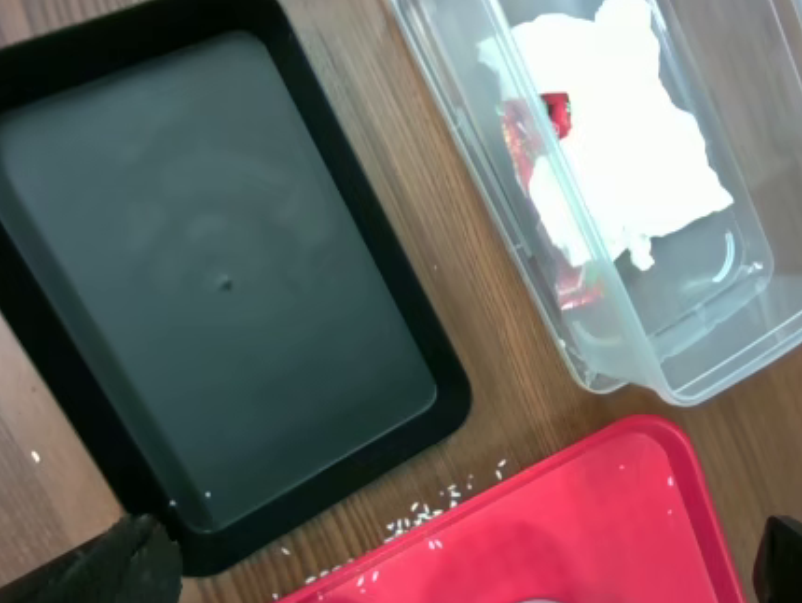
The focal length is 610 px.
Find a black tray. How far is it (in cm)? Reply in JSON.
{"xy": [127, 154], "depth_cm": 32.8}
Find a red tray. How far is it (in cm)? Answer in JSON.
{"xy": [592, 536], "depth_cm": 42.1}
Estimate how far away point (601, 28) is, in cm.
39.8
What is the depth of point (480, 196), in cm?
39.5
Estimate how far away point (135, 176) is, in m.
0.330
